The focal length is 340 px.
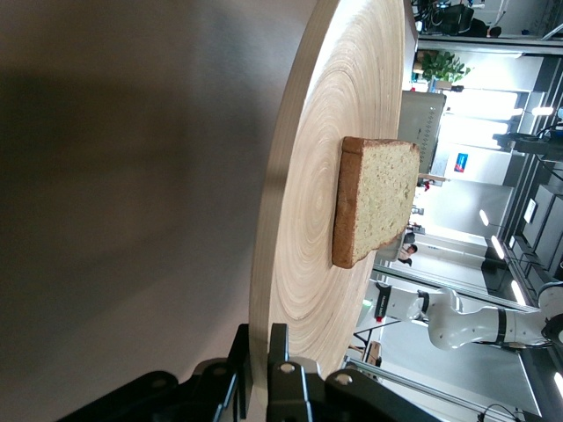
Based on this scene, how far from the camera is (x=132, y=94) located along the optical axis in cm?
18.9

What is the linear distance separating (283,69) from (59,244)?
0.280 m

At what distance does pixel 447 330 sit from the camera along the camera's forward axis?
1.093m

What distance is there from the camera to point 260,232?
0.419 ft

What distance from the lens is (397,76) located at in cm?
30.1

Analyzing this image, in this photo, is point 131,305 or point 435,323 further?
point 435,323

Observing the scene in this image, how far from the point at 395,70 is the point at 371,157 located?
105 mm

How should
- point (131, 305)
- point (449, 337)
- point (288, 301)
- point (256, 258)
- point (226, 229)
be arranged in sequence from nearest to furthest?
point (256, 258) → point (288, 301) → point (131, 305) → point (226, 229) → point (449, 337)

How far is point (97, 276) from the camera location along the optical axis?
19.3 cm

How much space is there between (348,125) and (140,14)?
142mm

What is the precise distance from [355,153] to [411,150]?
0.097 meters

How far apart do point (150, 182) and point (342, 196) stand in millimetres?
128

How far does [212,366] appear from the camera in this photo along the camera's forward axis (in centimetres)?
12.0

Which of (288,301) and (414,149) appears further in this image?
(414,149)

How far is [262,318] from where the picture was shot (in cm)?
13.3

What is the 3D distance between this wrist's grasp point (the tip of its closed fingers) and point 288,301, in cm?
4.0

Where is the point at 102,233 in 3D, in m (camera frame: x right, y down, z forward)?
(-0.102, 0.010, 0.191)

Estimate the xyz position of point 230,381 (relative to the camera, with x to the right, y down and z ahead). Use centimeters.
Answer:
(-1.8, 5.5, 11.2)

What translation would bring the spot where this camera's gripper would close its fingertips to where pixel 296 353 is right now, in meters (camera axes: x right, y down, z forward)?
(0.019, 0.030, 0.062)

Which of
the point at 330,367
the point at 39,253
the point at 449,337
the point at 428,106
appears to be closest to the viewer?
the point at 39,253

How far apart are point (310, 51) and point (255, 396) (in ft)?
0.902

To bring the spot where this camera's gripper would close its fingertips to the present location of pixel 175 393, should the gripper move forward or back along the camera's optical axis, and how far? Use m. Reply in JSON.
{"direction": "back", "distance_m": 0.055}

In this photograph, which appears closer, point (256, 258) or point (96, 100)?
point (256, 258)

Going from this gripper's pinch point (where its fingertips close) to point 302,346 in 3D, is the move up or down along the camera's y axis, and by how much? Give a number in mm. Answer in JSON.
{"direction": "down", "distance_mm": 28}

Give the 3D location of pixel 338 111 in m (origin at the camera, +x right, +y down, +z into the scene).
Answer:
(0.034, -0.065, 0.214)

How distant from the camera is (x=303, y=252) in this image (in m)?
0.212

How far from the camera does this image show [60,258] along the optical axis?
169 mm
